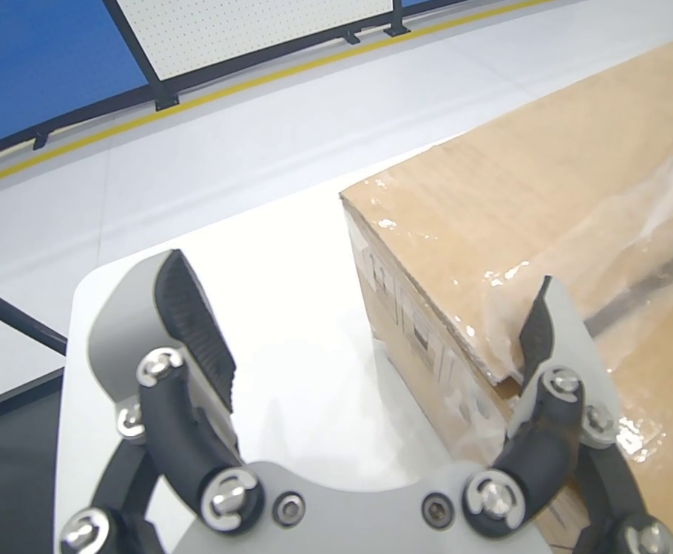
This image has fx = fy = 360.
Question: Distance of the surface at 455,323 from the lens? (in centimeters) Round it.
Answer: 12 cm

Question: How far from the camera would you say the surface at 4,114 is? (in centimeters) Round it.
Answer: 180 cm

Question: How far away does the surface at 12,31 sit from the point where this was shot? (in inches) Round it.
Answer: 61 in

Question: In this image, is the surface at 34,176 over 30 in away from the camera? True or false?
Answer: True

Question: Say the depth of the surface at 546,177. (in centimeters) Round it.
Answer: 15 cm

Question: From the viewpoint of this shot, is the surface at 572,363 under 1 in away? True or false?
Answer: False

